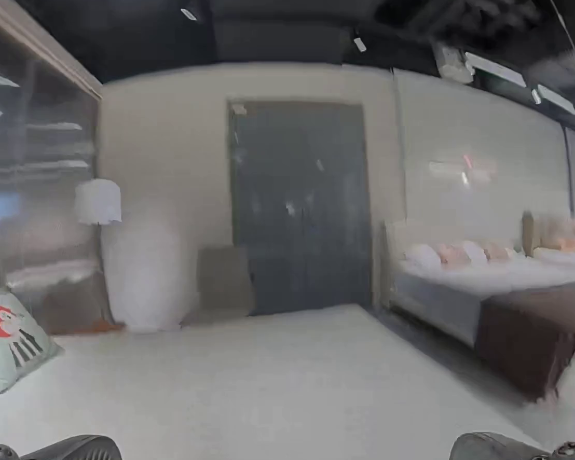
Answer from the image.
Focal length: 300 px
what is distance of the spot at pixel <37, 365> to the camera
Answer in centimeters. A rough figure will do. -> 79
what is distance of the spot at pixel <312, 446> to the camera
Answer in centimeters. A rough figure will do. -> 44
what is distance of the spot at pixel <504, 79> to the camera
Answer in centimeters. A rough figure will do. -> 326
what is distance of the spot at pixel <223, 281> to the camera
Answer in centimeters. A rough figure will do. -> 198
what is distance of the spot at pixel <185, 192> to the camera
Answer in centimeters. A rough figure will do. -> 277
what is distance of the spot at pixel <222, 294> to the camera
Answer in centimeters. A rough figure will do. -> 196
